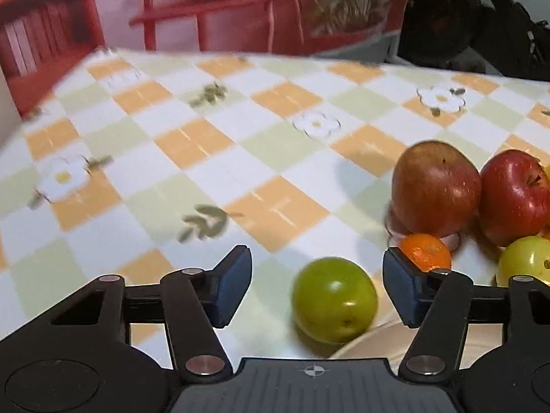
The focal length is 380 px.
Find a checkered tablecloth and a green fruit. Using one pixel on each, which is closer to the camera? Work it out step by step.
Checkered tablecloth: pixel (222, 152), depth ≈ 30.7 cm
Green fruit: pixel (334, 299), depth ≈ 17.2 cm
Depths: 17.2 < 30.7
Answer: green fruit
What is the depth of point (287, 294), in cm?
21.5
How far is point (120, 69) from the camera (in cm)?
41.5
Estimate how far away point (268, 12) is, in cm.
86.4
